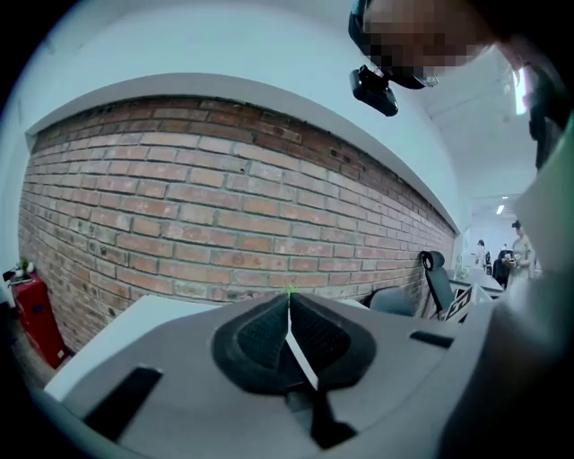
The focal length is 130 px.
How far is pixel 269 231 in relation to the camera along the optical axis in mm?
425

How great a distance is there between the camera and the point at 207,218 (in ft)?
1.197

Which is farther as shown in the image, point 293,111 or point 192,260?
point 293,111

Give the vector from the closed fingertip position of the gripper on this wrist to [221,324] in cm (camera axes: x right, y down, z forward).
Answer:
(-4.3, -0.2, -5.1)

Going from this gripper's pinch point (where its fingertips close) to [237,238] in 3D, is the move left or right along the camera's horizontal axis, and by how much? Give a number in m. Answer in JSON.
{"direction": "left", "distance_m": 0.159}

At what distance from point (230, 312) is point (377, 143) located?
0.679 metres

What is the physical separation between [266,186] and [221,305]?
0.411 m

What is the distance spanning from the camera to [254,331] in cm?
6.6

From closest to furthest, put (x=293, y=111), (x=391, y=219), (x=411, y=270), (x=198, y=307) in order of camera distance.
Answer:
(x=198, y=307) → (x=293, y=111) → (x=391, y=219) → (x=411, y=270)

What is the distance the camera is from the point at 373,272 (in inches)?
23.24

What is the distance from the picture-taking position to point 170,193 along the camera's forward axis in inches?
12.81

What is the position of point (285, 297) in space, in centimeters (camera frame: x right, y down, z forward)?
(-0.1, 5.5, 10.2)

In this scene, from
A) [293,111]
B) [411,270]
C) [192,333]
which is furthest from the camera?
[411,270]

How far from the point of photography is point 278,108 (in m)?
0.369

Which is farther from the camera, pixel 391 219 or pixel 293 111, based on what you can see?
pixel 391 219

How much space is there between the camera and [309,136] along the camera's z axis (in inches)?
18.66

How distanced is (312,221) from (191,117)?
22.57 inches

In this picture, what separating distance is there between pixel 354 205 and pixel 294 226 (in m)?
0.296

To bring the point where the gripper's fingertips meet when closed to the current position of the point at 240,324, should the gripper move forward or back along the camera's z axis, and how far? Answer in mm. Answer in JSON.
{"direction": "back", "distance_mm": 49}

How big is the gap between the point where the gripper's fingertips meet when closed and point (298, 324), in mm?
28

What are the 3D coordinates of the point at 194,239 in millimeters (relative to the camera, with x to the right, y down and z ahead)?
(-273, 33, 351)

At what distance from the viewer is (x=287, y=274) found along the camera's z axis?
1.457 feet

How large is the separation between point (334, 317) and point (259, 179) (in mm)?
421

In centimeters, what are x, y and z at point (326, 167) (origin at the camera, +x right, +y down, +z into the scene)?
(15.7, -24.4, 49.9)

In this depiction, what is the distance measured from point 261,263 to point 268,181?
26.4 cm

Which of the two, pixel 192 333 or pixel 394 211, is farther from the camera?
pixel 394 211

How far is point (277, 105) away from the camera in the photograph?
1.173 ft
